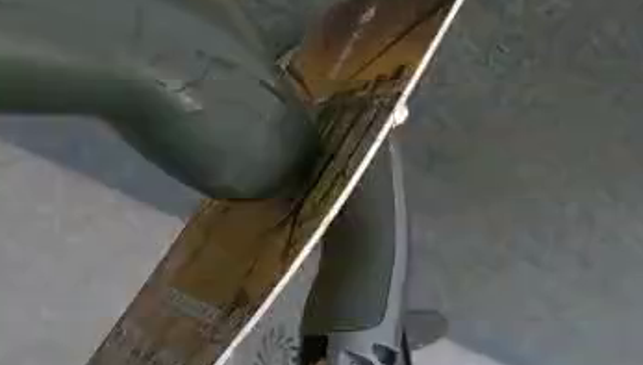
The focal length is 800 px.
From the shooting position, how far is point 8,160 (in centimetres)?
147.6

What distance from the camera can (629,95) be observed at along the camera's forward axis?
161.8cm

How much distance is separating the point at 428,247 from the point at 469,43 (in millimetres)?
685

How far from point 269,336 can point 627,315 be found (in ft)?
5.55

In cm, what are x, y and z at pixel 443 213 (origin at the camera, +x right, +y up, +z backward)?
(28.2, -7.6, -187.5)

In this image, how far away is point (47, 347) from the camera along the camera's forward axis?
6.914 feet

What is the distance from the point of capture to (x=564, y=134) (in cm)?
169.4

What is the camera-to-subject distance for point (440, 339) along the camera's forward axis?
2.44 metres

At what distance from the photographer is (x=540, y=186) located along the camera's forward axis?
1.84 metres

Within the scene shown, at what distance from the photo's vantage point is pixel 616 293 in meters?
2.38

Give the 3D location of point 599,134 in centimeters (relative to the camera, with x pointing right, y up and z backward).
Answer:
(57.8, 9.7, -171.3)

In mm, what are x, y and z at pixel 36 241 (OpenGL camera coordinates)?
(-616, -129, -1703)

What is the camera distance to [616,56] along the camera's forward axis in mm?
1518

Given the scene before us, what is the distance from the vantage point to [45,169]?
1.51 meters
